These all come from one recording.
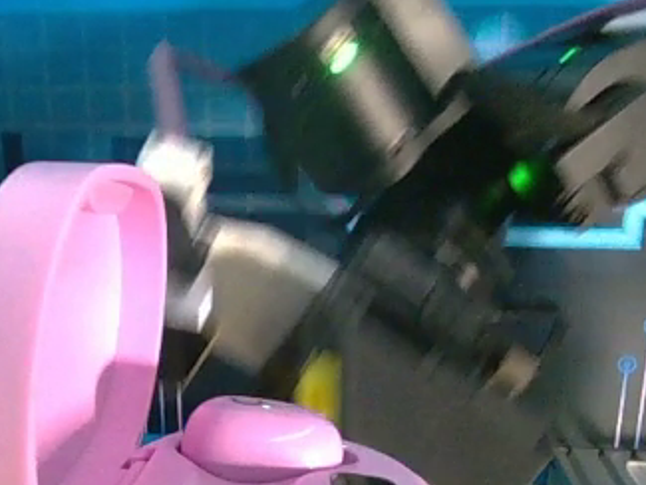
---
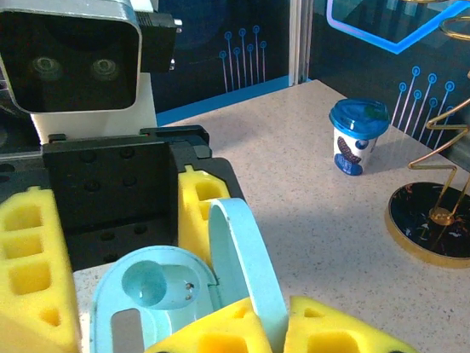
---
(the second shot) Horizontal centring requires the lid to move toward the left.
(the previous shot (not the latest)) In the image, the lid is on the left.
